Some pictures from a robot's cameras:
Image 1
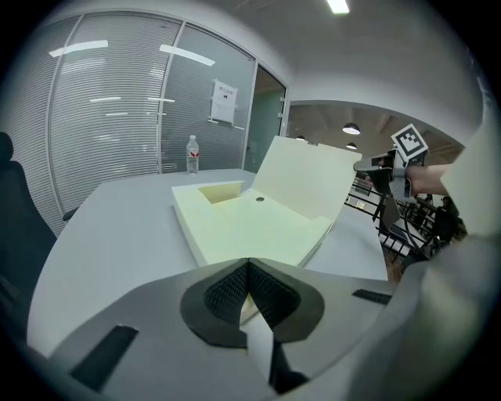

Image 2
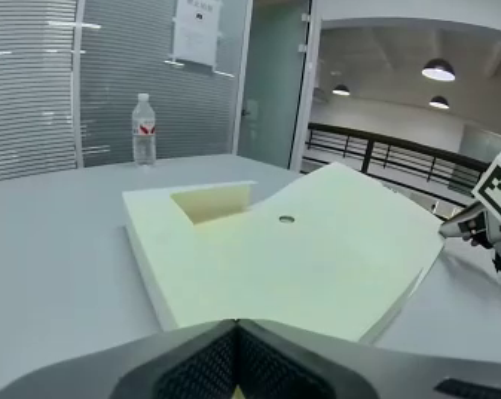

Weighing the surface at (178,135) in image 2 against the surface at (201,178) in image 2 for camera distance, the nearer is the surface at (201,178) in image 2.
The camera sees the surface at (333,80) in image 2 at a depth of 418.8 centimeters.
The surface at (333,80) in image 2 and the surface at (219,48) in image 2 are 370.1 centimeters apart.
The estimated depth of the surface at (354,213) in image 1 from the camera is 43.4 centimeters.
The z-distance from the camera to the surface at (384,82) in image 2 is 368.3 centimeters.
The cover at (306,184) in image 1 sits 32.8 centimeters from the camera.
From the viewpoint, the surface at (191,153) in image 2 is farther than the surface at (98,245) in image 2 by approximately 121.9 centimeters.
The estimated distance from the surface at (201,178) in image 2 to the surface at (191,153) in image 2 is 93.6 centimeters.
